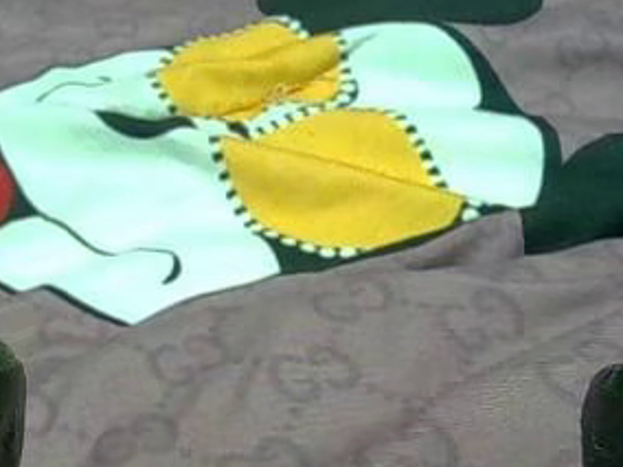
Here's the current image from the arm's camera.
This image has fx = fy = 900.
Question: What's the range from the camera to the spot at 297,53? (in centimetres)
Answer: 32 cm.

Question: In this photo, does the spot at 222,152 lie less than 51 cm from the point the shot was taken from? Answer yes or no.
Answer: Yes.

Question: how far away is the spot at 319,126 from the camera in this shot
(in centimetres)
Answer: 29 cm.

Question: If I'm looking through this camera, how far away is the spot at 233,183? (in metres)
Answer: 0.26 m.

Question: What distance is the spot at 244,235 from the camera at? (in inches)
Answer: 10 in.

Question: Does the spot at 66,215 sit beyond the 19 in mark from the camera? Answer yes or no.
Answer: No.

